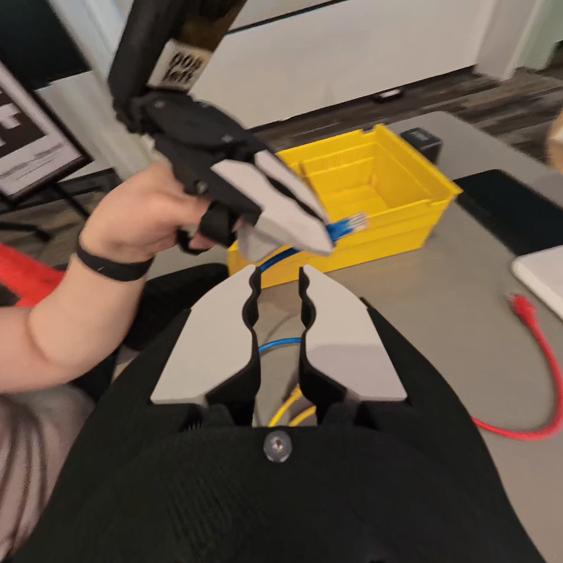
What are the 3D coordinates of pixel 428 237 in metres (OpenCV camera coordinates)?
(0.230, -0.069, 0.368)

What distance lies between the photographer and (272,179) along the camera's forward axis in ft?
0.556

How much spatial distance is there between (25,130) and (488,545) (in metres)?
0.950

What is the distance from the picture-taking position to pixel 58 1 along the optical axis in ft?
4.944

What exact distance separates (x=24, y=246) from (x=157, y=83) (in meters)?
2.703

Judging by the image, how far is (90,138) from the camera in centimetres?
208.8

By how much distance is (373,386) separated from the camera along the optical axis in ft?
0.217

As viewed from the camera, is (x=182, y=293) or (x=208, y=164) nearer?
(x=208, y=164)

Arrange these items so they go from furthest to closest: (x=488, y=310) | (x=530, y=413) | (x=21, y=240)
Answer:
(x=21, y=240) > (x=488, y=310) > (x=530, y=413)

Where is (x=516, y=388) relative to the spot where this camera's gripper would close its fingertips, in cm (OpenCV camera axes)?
(23.7, 11.4, 9.1)

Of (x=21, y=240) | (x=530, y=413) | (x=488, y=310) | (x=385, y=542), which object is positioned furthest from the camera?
(x=21, y=240)

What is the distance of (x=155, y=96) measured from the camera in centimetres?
14.7

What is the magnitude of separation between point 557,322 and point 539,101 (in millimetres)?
2878

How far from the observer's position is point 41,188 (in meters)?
0.644

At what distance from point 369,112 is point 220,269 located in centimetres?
274.5

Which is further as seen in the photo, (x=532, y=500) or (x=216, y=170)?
(x=532, y=500)

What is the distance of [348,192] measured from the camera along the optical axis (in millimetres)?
465

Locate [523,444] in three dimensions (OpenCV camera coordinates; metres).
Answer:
(0.217, 0.146, 0.212)

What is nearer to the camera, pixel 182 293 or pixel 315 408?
pixel 315 408

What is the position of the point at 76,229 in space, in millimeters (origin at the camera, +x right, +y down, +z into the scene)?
(-1708, -433, 1964)

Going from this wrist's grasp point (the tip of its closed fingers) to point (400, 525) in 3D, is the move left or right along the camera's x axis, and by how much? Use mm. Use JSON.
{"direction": "right", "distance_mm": 22}

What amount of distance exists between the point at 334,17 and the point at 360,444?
3020 mm

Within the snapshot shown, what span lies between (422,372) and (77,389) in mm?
565

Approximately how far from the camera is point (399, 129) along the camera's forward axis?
577 millimetres

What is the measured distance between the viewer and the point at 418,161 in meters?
0.320

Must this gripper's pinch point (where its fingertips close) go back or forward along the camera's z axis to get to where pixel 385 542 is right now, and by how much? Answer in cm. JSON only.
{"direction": "back", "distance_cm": 10.7}

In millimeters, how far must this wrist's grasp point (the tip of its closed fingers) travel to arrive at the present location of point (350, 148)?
375
